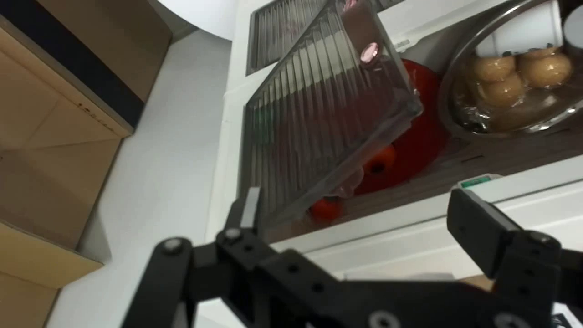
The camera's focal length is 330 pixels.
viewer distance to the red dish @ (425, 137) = 507 mm
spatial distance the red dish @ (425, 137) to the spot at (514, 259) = 439 mm
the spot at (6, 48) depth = 1004 mm
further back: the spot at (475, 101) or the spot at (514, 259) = The spot at (475, 101)
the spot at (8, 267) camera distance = 778 mm
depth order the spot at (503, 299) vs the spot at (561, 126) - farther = The spot at (561, 126)
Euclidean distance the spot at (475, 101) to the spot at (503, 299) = 399 mm
